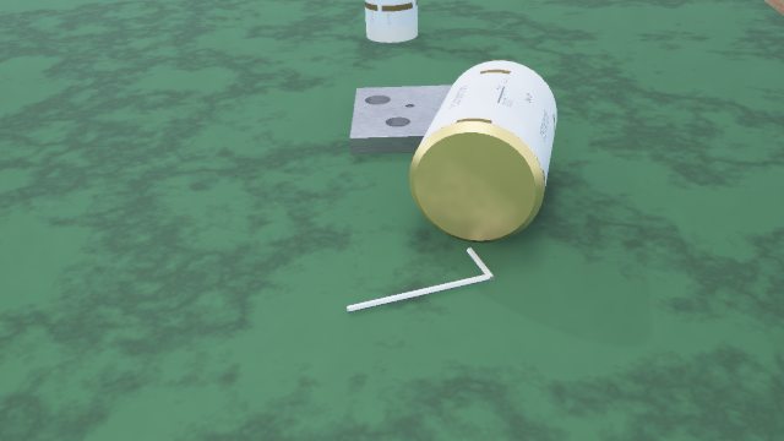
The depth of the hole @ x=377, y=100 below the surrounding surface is 5 mm.
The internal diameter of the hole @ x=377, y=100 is 21 mm.
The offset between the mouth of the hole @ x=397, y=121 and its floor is 6 mm.
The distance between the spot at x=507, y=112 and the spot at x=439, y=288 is 103 mm.
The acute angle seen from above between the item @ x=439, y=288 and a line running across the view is 18°.
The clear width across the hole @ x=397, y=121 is 19 mm.
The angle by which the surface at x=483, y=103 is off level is 1°.
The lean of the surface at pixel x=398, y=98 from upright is 90°.
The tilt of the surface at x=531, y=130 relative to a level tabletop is 46°.
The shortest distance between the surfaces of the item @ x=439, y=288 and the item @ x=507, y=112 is 6 mm.
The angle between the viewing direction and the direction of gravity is 59°.
